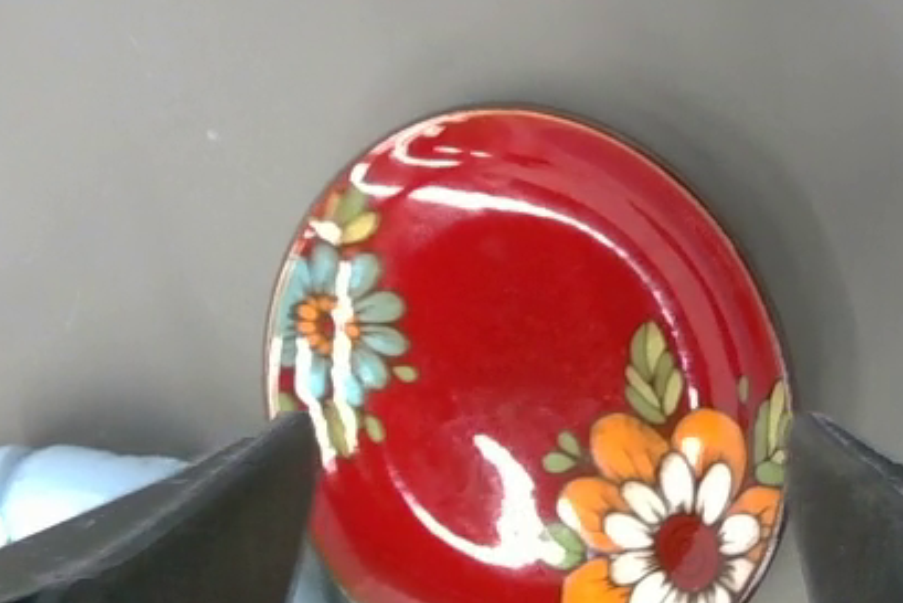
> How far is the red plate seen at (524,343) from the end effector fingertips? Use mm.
Approx. 88 millimetres.
